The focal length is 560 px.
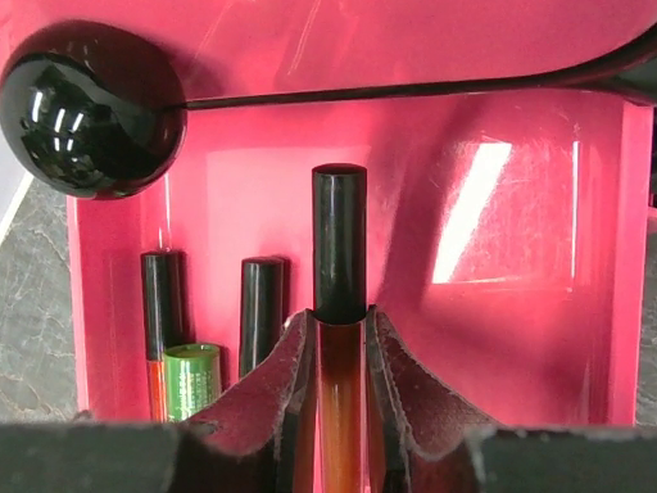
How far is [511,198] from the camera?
0.455 ft

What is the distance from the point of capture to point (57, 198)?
363mm

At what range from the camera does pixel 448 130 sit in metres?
0.148

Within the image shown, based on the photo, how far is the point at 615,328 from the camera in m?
0.102

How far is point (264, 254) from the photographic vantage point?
18.2 cm

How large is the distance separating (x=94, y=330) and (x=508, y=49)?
164 millimetres

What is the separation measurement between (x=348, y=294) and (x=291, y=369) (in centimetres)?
3.9

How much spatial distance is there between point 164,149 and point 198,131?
98 millimetres

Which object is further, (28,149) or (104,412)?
(104,412)

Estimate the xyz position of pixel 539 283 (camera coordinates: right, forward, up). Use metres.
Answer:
(0.052, 0.135, -0.009)

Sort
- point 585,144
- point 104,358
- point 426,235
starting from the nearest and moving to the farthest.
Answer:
point 585,144 < point 426,235 < point 104,358

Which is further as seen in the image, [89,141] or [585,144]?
[585,144]

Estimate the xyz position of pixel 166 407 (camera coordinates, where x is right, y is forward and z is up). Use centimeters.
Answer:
(-5.7, 19.6, -5.7)

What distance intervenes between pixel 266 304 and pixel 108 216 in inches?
2.63

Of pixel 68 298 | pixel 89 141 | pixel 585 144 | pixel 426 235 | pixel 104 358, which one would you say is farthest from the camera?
pixel 68 298

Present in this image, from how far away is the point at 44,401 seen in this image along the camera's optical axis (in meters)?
0.335

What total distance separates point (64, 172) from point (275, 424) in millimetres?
56

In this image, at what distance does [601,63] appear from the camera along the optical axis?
8.0 centimetres

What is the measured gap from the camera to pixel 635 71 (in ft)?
0.278

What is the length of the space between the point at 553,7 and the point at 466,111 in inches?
3.05

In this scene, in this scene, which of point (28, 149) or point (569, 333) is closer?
point (28, 149)

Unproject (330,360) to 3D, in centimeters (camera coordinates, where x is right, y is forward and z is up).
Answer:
(0.1, 14.2, -2.9)

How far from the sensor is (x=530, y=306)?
13.6cm
